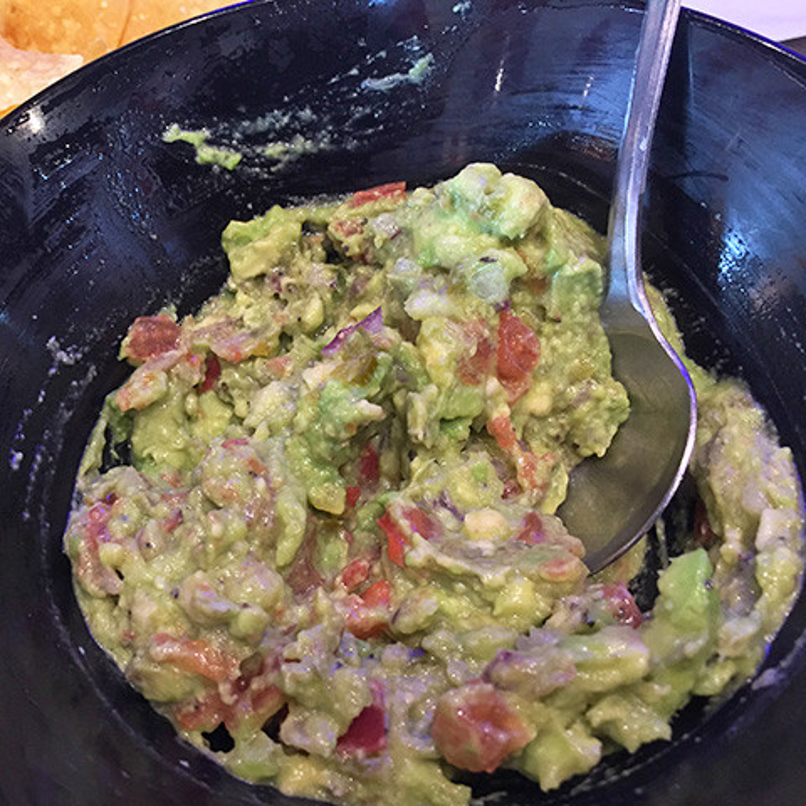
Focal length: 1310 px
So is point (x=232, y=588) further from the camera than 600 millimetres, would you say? No.
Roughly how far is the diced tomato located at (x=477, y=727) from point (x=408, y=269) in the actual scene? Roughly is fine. ~103 millimetres.
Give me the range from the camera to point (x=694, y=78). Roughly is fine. ~293 millimetres.
